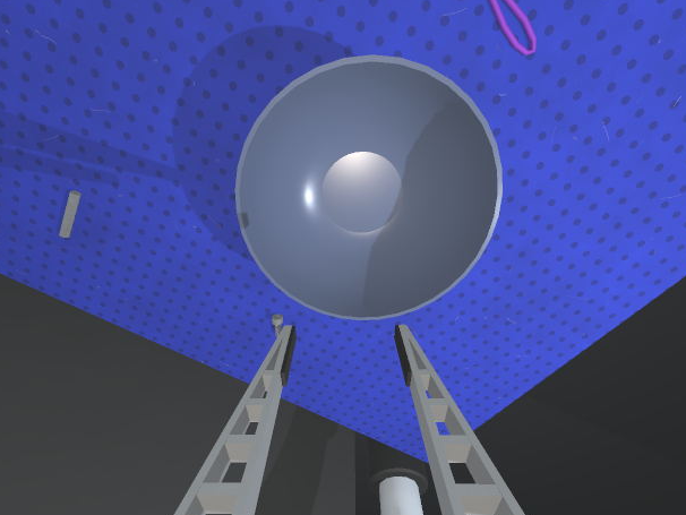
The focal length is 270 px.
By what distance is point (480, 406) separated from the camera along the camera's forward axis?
36.3 cm

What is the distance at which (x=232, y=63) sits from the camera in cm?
21.1

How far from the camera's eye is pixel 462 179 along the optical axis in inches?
8.14

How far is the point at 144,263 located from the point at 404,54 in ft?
1.025

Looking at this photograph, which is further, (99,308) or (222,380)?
(222,380)

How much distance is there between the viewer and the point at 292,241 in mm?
240

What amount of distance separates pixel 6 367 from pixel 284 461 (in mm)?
474

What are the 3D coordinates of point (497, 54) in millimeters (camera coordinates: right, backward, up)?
(113, -206, 149)

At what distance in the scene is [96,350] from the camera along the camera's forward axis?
48.8 cm

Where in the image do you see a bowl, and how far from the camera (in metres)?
(368, 187), 0.244 metres

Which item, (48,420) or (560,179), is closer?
(560,179)

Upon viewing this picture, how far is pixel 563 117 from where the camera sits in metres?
0.222

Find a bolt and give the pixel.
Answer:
(277, 322)

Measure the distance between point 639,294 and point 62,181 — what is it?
1.897ft

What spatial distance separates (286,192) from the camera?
9.07 inches

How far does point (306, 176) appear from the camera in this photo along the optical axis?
23.6cm

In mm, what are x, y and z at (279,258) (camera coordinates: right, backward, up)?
(-54, -225, -1)

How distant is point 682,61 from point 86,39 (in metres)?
0.443
